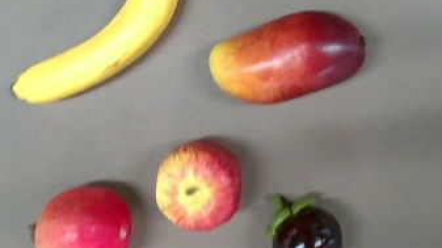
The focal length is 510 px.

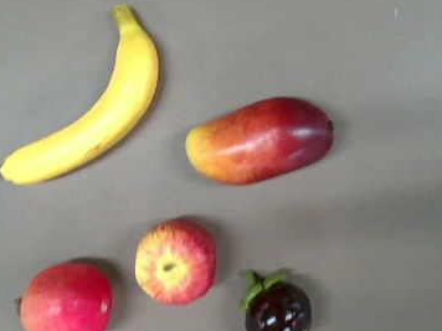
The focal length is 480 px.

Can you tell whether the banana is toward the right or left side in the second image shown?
Left.
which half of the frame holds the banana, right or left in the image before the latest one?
Left.
